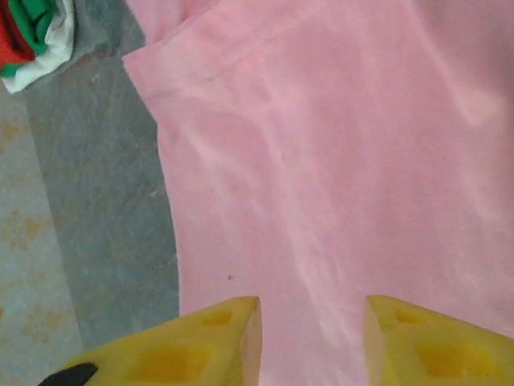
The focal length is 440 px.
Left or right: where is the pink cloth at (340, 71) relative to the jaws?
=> Right
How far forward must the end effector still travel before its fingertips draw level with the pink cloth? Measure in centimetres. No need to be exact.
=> Approx. 9 cm
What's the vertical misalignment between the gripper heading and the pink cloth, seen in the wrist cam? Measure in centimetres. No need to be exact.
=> 3 cm up
